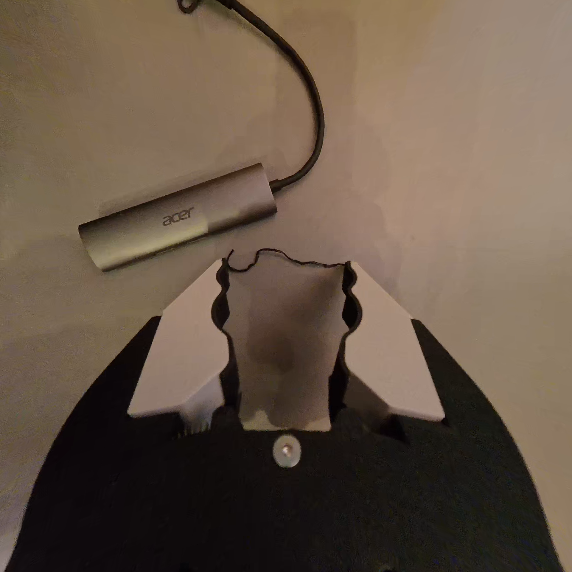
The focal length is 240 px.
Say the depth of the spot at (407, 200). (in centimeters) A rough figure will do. That's 15 centimeters.
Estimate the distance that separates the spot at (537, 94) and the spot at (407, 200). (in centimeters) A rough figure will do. Roughly 11 centimeters.
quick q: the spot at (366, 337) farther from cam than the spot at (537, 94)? no
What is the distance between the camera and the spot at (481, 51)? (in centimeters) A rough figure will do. Estimated at 15 centimeters.
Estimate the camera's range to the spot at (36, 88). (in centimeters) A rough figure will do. It's roughly 15 centimeters from the lens.
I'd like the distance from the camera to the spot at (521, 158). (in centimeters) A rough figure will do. Roughly 16 centimeters from the viewpoint.
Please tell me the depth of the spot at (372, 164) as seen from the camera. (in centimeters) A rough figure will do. The depth is 15 centimeters.
